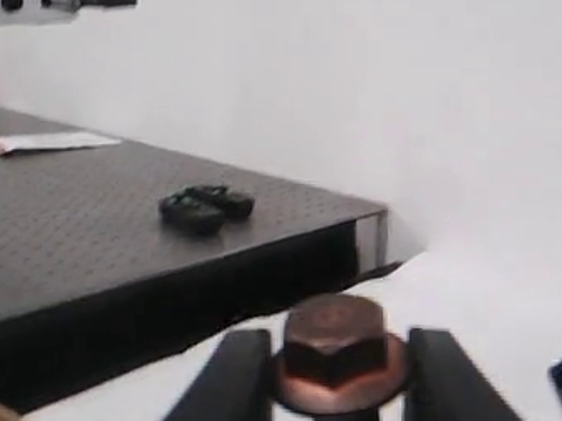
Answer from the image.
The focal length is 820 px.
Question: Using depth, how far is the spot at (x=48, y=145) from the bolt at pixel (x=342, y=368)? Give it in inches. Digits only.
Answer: 49.3

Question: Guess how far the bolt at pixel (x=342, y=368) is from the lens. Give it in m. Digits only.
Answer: 0.108

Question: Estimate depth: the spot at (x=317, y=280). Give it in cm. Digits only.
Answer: 93.9

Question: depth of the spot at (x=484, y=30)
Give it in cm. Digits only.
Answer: 86.9

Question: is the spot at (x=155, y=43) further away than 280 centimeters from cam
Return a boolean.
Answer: False

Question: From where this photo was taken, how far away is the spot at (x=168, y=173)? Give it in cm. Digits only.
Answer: 115.3

